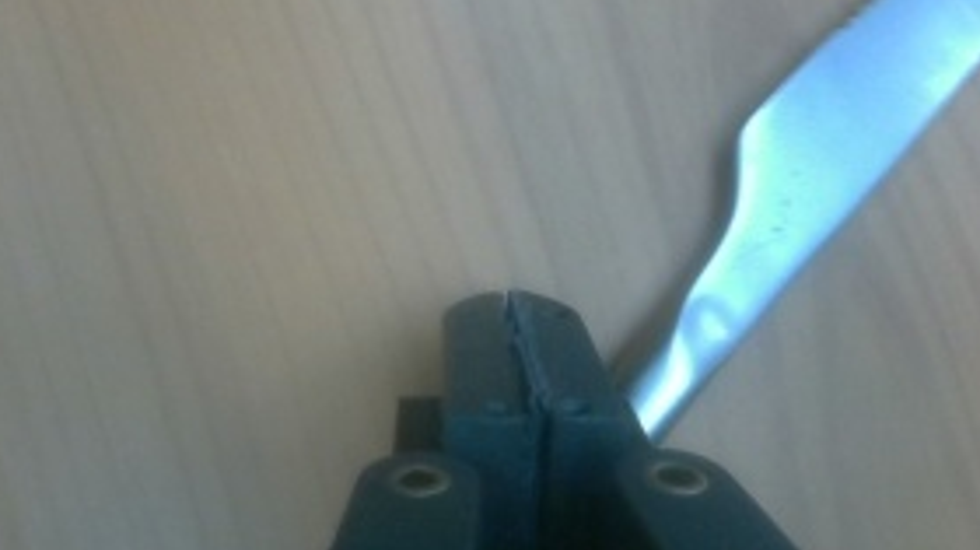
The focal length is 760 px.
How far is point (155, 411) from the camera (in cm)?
11.5
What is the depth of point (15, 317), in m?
0.112
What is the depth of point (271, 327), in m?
0.117
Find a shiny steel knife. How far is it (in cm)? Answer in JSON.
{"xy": [883, 106], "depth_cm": 12.7}
